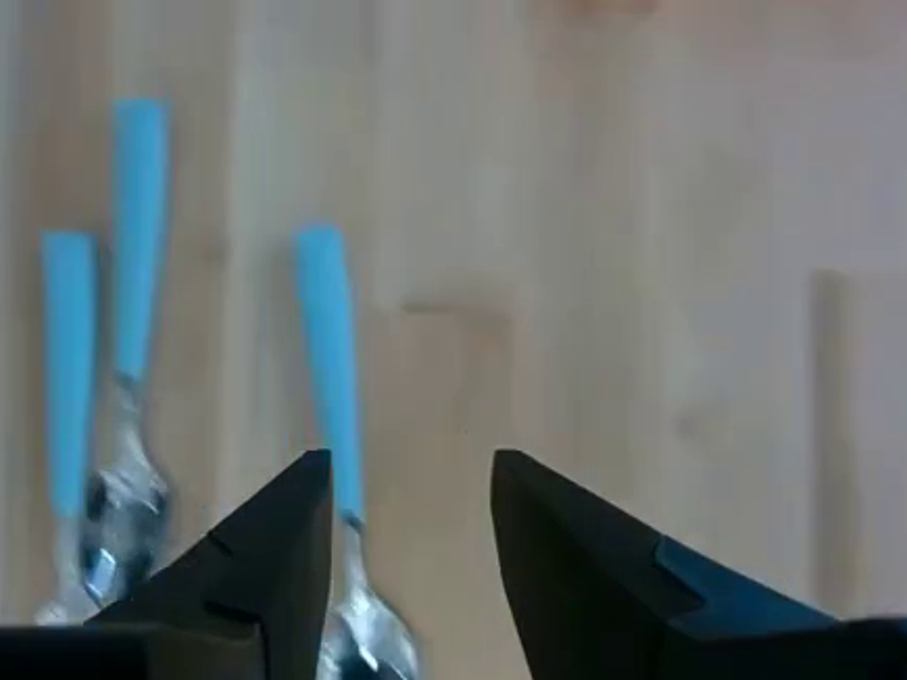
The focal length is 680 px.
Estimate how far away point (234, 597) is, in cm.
6.2
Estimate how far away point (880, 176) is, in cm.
19.9
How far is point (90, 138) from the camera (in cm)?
22.2
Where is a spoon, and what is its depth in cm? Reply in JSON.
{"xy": [370, 676], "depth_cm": 19.9}
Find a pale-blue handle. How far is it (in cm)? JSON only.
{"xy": [322, 268], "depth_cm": 20.7}
